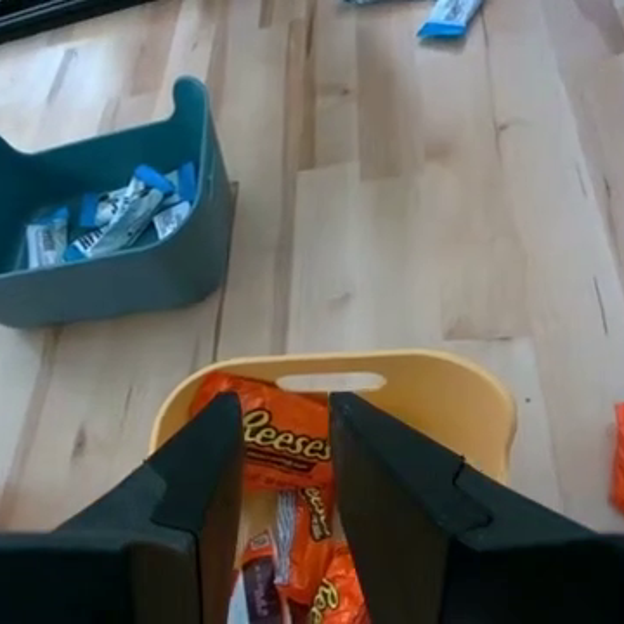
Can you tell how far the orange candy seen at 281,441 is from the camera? It's roughly 24.6 centimeters from the lens.
